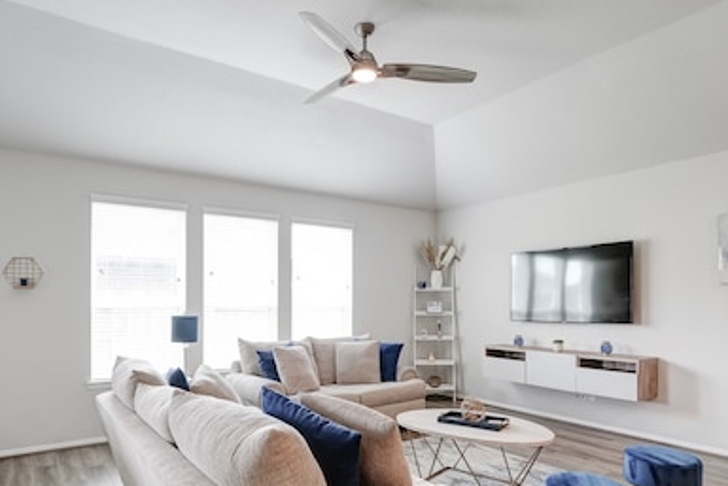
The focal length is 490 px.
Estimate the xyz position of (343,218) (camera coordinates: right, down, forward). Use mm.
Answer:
(-284, -286, 6661)

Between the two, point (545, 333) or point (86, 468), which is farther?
point (545, 333)

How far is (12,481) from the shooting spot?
3541mm

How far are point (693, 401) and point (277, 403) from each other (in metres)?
4.36

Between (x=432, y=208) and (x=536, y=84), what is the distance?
3205 mm

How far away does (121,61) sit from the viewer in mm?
3888

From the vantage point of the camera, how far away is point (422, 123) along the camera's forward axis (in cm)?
545

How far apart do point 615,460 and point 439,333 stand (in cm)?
332

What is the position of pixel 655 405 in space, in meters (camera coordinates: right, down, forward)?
(2.93, 1.66, 4.75)

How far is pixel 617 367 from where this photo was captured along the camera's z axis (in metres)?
4.86

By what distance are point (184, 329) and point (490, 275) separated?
405 cm

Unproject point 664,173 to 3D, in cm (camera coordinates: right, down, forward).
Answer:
(300, -66, 499)

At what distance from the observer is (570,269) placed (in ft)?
18.3

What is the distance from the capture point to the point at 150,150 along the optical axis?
4901 mm

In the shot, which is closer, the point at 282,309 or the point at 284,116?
the point at 284,116

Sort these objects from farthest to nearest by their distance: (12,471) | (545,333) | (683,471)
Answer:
1. (545,333)
2. (12,471)
3. (683,471)

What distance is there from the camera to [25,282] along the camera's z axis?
4.41m

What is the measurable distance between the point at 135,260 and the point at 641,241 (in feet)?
17.3

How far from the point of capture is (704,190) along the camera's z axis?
4690 millimetres

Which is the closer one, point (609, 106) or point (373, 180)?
point (609, 106)

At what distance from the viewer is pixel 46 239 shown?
458 cm

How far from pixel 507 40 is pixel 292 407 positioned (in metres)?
3.07

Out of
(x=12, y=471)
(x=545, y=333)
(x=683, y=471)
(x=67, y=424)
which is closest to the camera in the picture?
(x=683, y=471)
